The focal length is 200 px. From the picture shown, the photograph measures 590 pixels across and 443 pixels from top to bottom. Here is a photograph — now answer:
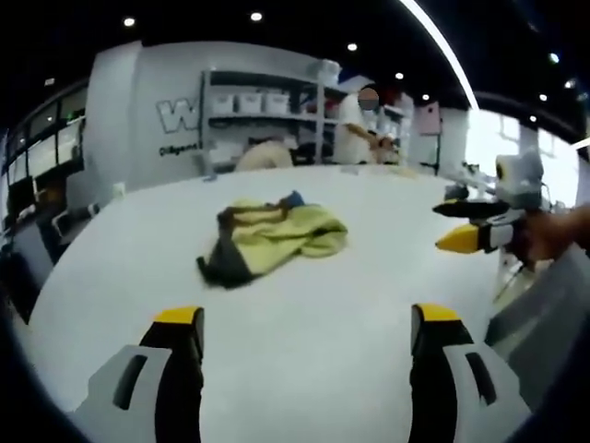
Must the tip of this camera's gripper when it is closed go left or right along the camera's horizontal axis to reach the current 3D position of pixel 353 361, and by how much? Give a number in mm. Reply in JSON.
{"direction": "right", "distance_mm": 53}

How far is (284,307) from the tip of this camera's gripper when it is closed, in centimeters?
10.5

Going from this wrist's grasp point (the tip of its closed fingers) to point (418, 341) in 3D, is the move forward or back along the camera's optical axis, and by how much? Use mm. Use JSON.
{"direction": "back", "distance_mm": 54}

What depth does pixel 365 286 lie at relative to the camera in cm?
25.0

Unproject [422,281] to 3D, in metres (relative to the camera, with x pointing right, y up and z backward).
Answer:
(0.189, -0.091, -0.250)

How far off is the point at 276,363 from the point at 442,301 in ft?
0.757

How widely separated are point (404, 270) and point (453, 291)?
9.3cm

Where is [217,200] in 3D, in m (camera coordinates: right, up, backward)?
(-0.260, 0.069, -0.578)

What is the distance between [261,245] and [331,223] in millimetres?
125

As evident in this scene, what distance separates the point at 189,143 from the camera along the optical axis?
2109 mm

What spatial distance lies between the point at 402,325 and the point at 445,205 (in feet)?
0.699

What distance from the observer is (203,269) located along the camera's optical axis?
0.251 m

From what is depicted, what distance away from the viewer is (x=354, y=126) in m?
1.431

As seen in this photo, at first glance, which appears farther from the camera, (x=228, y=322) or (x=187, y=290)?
(x=187, y=290)

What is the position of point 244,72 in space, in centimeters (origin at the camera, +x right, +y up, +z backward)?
(-62.5, 170.1, -168.4)

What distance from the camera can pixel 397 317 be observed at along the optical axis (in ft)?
0.636

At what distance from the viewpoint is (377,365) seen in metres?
0.140

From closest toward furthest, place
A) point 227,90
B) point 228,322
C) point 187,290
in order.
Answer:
point 228,322
point 187,290
point 227,90

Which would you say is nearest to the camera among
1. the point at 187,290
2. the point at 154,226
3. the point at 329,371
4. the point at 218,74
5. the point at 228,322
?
the point at 329,371

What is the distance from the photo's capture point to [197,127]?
209.4cm

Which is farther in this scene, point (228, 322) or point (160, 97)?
point (160, 97)

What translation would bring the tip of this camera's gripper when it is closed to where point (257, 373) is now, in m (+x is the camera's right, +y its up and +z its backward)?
(-0.035, -0.084, -0.011)

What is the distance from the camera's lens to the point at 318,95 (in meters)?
2.245

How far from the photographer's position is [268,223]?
35.6 cm

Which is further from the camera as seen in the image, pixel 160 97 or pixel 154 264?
pixel 160 97

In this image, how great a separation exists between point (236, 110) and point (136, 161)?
55.96 inches

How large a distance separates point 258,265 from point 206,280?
0.080m
